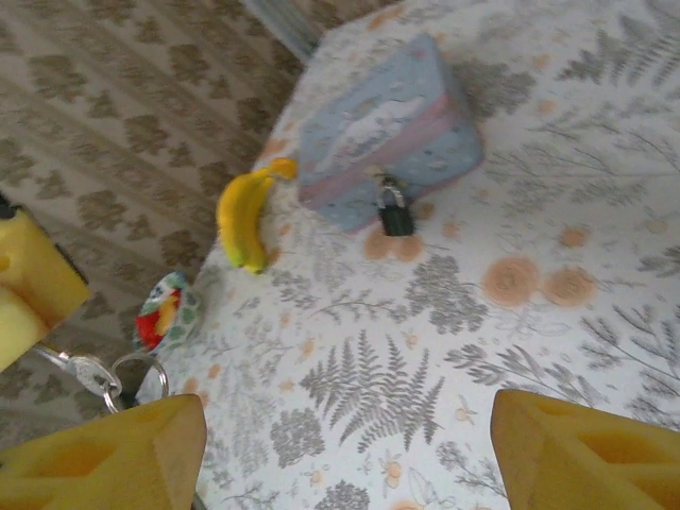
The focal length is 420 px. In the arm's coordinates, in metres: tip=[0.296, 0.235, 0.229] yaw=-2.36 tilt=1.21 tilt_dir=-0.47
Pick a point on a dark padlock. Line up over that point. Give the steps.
Dark padlock: pixel (395, 215)
Where the gripper would land: (603, 498)
Error right in the picture ≈ -0.085 m
Error up in the picture ≈ 0.238 m
Picture right, in the arm's axes = (cos(yaw), sin(yaw)) = (cos(-2.36), sin(-2.36)) = (-0.710, -0.704)
Picture up, in the arm's axes = (-sin(yaw), cos(yaw)) = (0.704, -0.710)
Move = error right × picture right + error up × picture up = -0.085 × (-0.710, -0.704) + 0.238 × (0.704, -0.710) = (0.228, -0.109) m
Goal = tip + move = (0.296, 0.235) + (0.228, -0.109) = (0.524, 0.126) m
Length of the move = √(0.228² + (-0.109)²) = 0.253 m
Lined up already (within 0.02 m)? 0.253 ≥ 0.02, so no
